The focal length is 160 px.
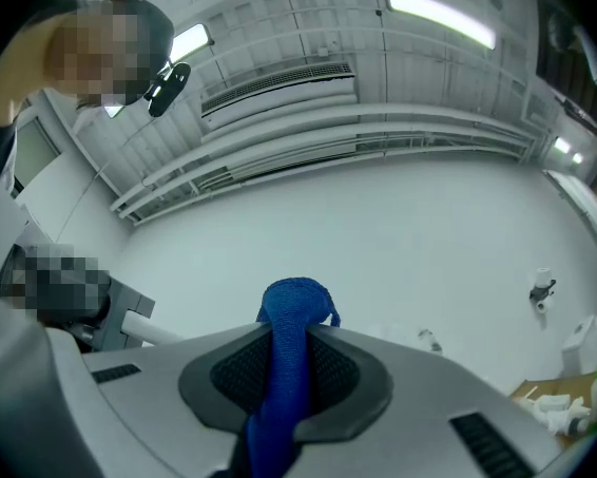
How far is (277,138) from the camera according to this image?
1189mm

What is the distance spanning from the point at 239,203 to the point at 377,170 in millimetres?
1265

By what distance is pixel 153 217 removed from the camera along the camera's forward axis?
1652 mm

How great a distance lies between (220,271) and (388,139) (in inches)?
69.51

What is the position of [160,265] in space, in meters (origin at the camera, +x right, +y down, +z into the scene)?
(-1.223, 0.226, 1.125)

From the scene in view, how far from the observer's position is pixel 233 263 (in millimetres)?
973

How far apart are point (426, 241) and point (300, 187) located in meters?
1.017

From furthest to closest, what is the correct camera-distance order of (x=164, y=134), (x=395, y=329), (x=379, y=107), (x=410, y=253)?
1. (x=164, y=134)
2. (x=379, y=107)
3. (x=410, y=253)
4. (x=395, y=329)

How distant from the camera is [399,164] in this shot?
1.291 meters

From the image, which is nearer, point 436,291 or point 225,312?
point 436,291

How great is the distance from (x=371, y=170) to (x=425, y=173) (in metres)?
0.493

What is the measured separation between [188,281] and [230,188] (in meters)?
0.931

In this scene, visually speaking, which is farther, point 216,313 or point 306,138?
point 306,138

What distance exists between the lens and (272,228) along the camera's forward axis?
1093 millimetres

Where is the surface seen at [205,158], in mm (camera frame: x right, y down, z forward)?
(-963, -847, 1414)

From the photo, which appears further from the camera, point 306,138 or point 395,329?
point 306,138

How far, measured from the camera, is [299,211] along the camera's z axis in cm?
114.1

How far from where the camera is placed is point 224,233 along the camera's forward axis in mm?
1174

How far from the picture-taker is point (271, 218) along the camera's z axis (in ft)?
3.790

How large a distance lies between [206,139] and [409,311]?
6.090ft

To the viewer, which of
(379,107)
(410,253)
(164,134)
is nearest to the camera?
(410,253)

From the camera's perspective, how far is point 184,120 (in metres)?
1.157

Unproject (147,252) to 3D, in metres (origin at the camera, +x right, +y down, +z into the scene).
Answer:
(-1.629, 0.134, 1.302)
